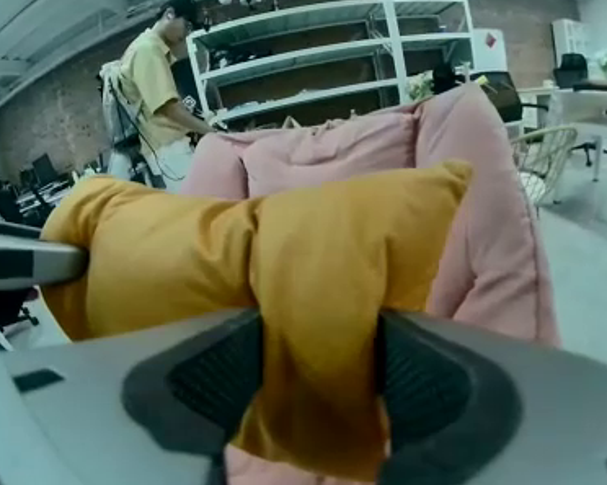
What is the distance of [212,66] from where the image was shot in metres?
1.95

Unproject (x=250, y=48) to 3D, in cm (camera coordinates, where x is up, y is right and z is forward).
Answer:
(210.1, -63.9, 218.1)

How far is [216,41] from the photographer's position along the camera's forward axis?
1.92 m

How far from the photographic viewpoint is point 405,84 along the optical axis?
1.96 meters

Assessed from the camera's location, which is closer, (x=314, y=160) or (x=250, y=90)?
(x=314, y=160)

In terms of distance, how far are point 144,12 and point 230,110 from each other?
181.5 centimetres

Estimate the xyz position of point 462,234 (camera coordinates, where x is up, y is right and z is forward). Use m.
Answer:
(0.003, 0.206, 0.287)

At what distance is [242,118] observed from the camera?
2.27 metres

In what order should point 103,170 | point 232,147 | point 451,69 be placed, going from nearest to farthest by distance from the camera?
point 232,147 < point 451,69 < point 103,170

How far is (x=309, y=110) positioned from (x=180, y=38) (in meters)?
1.77

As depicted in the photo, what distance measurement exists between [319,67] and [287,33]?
1.766 feet

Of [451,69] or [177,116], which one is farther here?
[451,69]

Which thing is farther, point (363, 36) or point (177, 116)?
point (363, 36)

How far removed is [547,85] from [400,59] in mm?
2883

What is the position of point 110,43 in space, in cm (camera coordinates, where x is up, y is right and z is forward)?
(227.5, -250.0, 201.7)

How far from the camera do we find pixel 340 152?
1.386 ft

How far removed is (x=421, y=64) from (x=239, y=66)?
86.01 inches

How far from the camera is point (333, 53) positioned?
194.4 centimetres

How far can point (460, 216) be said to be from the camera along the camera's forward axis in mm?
290

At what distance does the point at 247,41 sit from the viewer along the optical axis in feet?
7.02

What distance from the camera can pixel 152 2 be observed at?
1768mm

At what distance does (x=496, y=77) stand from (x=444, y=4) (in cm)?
116.8

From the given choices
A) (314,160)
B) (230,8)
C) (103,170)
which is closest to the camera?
(314,160)
